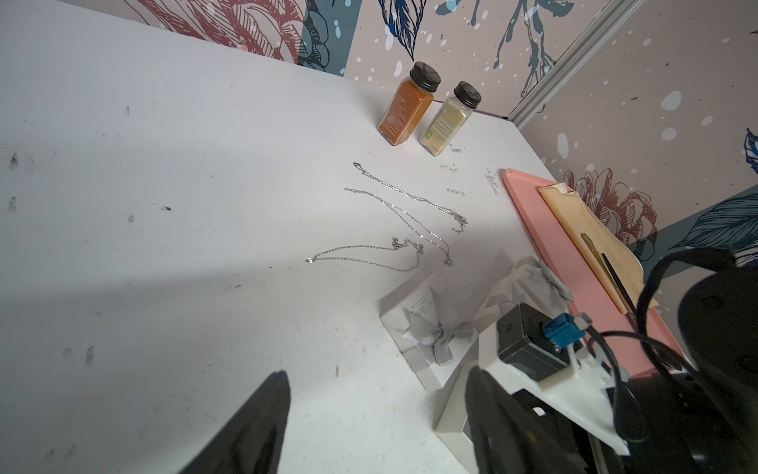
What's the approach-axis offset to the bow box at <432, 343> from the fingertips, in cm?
11.1
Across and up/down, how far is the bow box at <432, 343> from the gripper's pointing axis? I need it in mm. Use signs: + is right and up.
+51, -106
